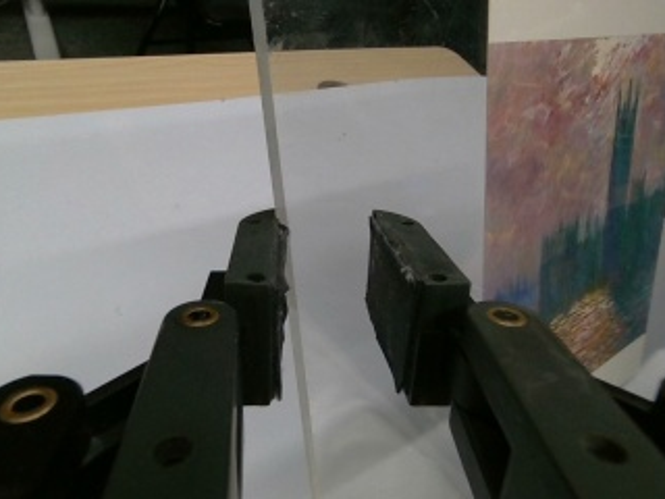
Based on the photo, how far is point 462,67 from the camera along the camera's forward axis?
0.12 meters

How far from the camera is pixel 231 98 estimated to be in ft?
1.30

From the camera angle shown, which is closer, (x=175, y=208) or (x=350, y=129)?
(x=350, y=129)

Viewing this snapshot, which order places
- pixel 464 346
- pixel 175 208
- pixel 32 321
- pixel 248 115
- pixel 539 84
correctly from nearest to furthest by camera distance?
pixel 464 346
pixel 539 84
pixel 32 321
pixel 175 208
pixel 248 115

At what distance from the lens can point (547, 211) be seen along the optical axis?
154 millimetres

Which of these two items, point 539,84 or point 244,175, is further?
point 244,175

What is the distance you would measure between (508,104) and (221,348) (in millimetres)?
110

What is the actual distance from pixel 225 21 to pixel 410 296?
1087mm

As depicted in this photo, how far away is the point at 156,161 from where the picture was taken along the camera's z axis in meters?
0.33

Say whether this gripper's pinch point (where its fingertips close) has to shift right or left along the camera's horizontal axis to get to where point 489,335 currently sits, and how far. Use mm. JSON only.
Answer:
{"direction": "right", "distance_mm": 23}

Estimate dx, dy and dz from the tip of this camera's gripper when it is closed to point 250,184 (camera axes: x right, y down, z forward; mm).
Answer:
(-64, -58, 229)

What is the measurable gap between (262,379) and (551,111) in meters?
0.12

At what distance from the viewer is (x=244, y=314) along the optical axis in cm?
7.9

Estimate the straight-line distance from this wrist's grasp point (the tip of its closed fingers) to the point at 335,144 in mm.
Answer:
33

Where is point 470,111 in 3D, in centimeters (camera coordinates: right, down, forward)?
(3.7, -3.8, 12.6)

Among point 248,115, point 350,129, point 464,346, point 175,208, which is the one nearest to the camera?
point 464,346

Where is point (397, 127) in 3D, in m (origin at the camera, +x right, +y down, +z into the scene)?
(0.016, -0.030, 0.115)

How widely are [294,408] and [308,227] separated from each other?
0.561ft

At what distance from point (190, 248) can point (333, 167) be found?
8.19 inches

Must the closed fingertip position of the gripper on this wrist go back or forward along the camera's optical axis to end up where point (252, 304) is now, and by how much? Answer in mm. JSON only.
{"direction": "back", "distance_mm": 35}

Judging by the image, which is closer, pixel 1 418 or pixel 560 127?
pixel 1 418

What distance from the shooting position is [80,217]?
27.8 cm

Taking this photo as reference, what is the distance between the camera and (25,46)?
1257 millimetres

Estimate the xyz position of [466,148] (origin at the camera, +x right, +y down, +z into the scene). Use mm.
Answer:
(37, -28, 127)

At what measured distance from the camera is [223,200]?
32.5 centimetres

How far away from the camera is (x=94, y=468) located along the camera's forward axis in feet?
0.19

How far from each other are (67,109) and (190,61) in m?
0.14
